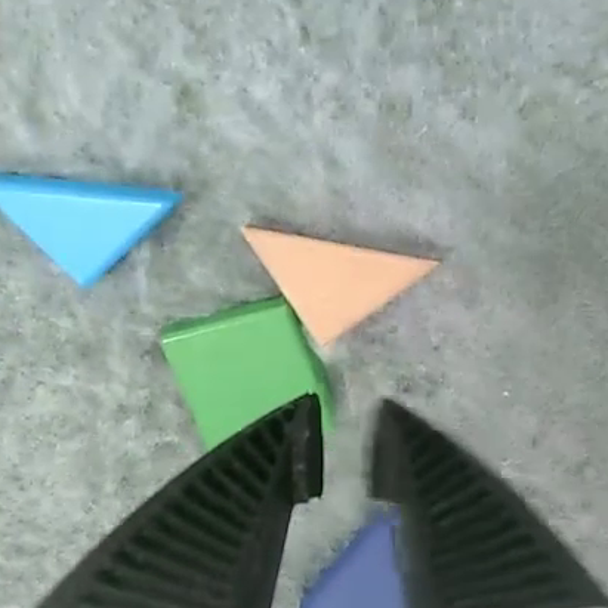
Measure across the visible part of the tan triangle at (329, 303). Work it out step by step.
Actual size ~ 2.7 cm
Endpoints: (322, 346), (341, 242)
Size in the image = sqrt((341 - 322)**2 + (346 - 242)**2) = 106 px
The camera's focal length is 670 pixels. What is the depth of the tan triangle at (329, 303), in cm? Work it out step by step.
Depth = focal length * actual size / size in the image = 670 * 2.7 / 106 = 17.1 cm
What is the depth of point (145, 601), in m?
0.07
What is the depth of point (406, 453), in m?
0.12
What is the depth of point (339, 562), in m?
0.20
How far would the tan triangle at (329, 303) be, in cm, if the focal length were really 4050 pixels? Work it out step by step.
Depth = focal length * actual size / size in the image = 4050 * 2.7 / 106 = 103.2 cm
